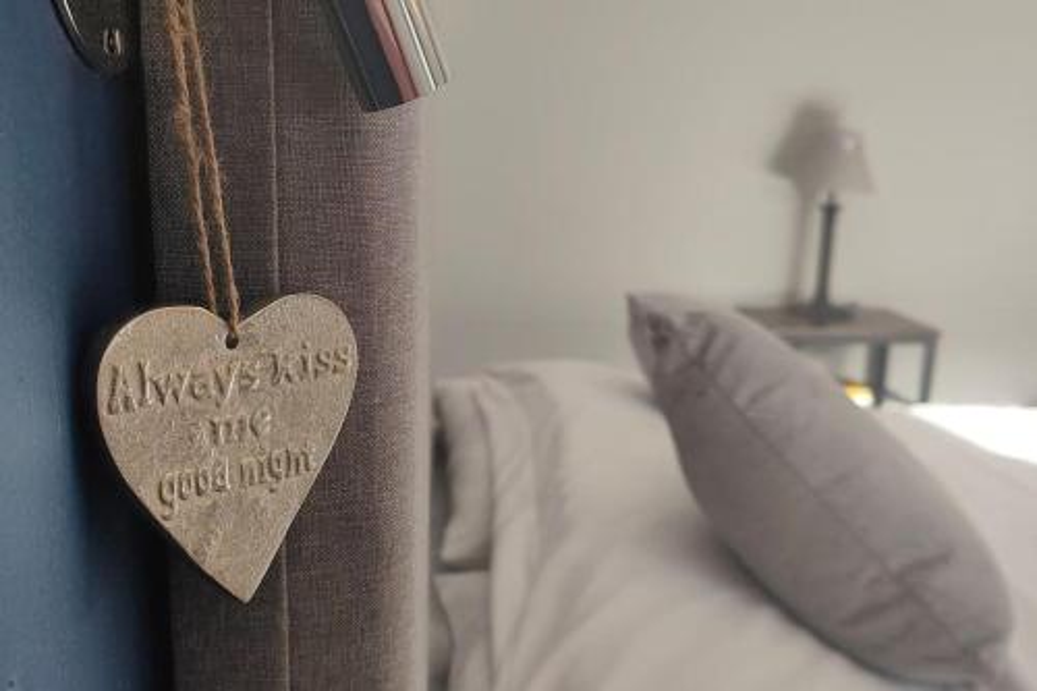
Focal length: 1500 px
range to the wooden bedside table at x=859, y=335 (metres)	2.67
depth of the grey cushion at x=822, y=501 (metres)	1.38
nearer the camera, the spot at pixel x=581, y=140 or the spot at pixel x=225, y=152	spot at pixel x=225, y=152
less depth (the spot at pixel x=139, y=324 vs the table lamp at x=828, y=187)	spot at pixel x=139, y=324
